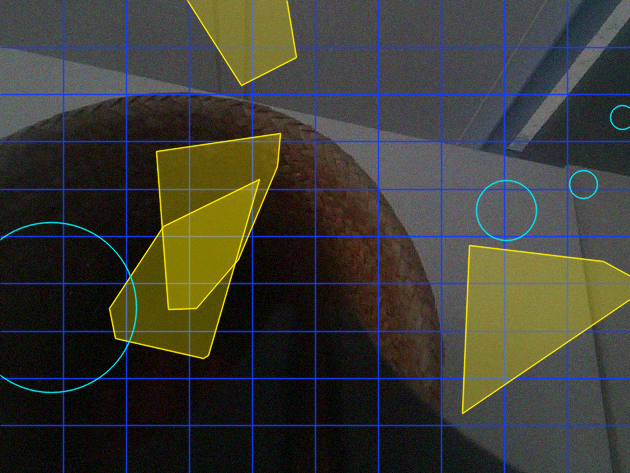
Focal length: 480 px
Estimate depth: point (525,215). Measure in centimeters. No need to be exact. 55 cm
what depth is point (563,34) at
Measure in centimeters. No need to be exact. 85 cm
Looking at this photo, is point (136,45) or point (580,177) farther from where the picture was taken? point (136,45)
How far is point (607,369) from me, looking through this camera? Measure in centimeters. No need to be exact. 47 cm
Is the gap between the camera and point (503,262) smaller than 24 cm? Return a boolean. false
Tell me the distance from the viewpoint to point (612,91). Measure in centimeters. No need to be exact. 80 cm
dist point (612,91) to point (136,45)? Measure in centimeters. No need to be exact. 76 cm
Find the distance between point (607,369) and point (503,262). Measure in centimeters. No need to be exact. 13 cm
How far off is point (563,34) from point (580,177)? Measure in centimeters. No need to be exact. 39 cm
